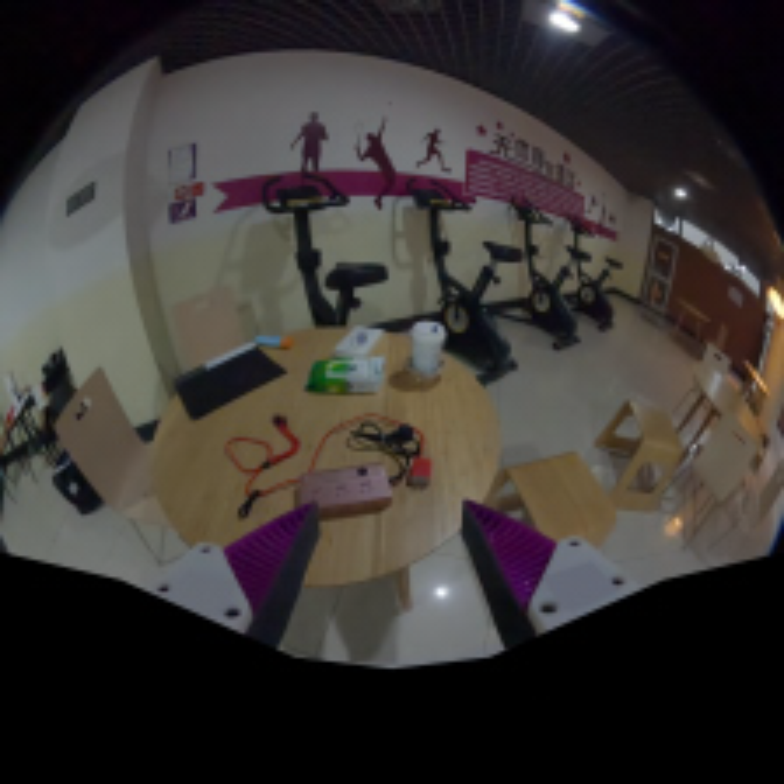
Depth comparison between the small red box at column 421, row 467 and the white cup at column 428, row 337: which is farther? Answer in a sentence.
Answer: Out of the small red box at column 421, row 467 and the white cup at column 428, row 337, the one further from the camera is the white cup.
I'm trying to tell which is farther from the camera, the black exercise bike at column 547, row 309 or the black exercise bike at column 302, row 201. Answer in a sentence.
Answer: Given the black exercise bike at column 547, row 309 and the black exercise bike at column 302, row 201, the farther one from the lens is the black exercise bike at column 547, row 309.
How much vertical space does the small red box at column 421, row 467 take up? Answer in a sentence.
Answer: As it sits, the small red box at column 421, row 467 is 3.1 cm tall.
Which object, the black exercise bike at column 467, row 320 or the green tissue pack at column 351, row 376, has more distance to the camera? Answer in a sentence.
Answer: In terms of distance to the camera, between the black exercise bike at column 467, row 320 and the green tissue pack at column 351, row 376 the larger belongs to the black exercise bike.
